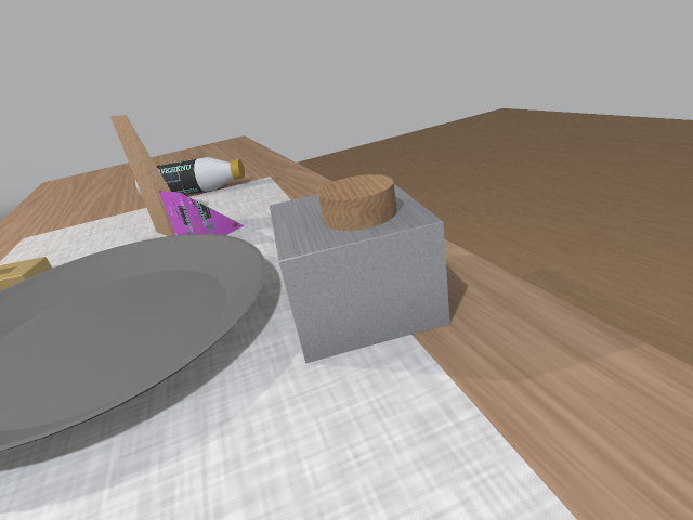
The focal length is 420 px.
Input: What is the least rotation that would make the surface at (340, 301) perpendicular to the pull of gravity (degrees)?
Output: 90
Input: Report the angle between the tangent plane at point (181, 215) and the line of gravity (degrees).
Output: 0
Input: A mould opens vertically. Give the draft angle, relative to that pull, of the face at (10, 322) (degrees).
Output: 63
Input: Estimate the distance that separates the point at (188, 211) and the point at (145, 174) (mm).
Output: 86
